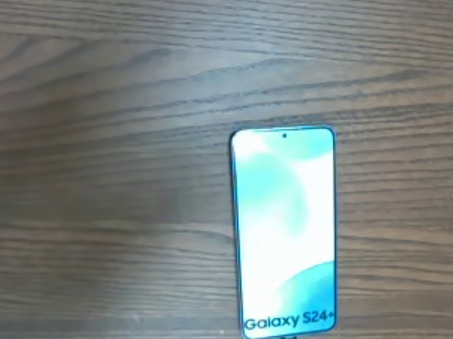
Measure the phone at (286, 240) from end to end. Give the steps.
Real size: about 15.6 cm
Edge pixels: (282, 128), (290, 335)
Apparent size = sqrt((290 - 282)^2 + (335 - 128)^2) = 207 px
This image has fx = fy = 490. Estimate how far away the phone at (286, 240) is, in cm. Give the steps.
Distance = focal length * real size / apparent size = 490 * 15.6 / 207 = 36.9 cm
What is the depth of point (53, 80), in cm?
31.7
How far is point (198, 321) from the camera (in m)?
0.369
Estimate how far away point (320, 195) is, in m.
0.355
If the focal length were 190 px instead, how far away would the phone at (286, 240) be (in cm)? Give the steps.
Distance = focal length * real size / apparent size = 190 * 15.6 / 207 = 14.3 cm
